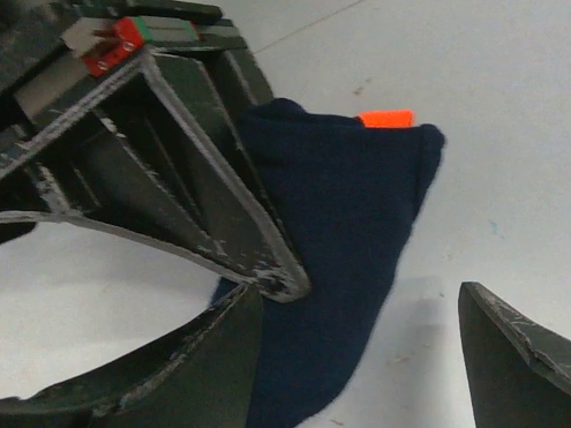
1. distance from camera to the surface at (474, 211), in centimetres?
15.8 centimetres
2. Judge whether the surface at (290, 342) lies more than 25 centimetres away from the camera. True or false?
false
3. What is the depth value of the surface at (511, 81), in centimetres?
15.0 centimetres
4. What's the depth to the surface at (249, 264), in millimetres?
162 millimetres
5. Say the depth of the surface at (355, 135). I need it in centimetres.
15.5 centimetres
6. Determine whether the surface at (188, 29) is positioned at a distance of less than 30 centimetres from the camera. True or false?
true
